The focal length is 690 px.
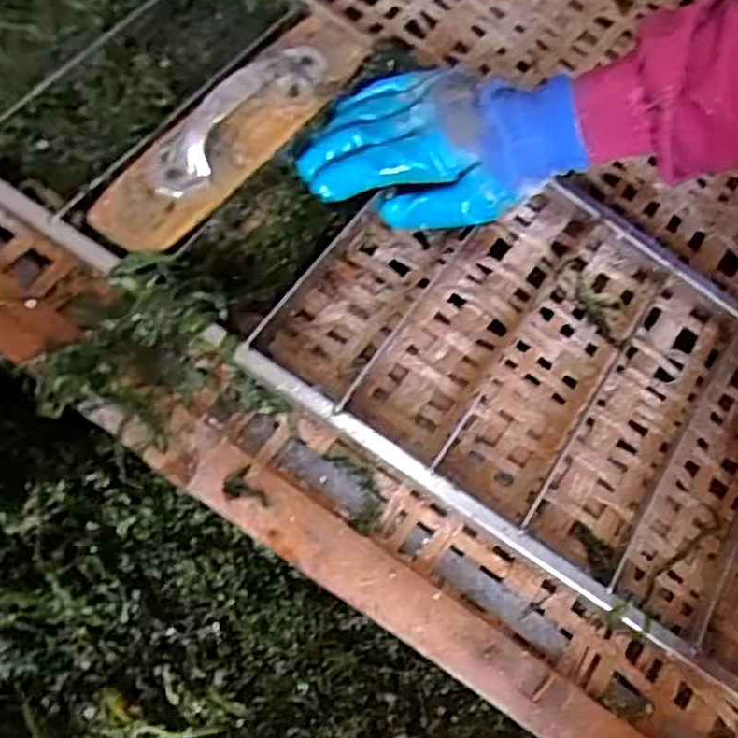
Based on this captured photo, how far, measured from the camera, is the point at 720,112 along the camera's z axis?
0.378m

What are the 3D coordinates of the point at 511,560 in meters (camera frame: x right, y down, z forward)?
(0.086, 0.115, 0.395)

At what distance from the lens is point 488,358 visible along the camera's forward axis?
45.4cm

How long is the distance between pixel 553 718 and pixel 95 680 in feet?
0.948

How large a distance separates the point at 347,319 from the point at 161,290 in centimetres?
10.8

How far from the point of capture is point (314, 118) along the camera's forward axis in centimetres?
48.4

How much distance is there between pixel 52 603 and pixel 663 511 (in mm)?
384

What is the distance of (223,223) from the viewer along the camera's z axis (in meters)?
0.450

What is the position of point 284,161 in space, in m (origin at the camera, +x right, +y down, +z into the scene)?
(-0.049, -0.131, 0.480)

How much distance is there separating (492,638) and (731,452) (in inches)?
8.71

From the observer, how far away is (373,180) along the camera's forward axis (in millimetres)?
456

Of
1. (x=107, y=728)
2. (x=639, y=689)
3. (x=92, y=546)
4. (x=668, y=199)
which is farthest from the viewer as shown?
(x=668, y=199)

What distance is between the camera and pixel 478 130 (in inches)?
17.26

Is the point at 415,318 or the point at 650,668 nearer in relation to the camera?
the point at 650,668

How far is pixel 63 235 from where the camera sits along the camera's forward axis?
0.433 metres

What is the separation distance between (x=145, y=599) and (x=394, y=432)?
202 mm

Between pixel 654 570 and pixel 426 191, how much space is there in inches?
11.21

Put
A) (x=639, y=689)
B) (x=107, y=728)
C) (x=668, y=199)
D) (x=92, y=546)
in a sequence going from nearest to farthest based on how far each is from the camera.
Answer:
(x=639, y=689), (x=107, y=728), (x=92, y=546), (x=668, y=199)

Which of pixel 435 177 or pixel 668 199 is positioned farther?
pixel 668 199

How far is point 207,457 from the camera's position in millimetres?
398

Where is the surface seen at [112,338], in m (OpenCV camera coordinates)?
(-0.137, -0.014, 0.416)

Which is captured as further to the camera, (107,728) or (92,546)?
(92,546)

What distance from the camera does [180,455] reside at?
0.397 metres
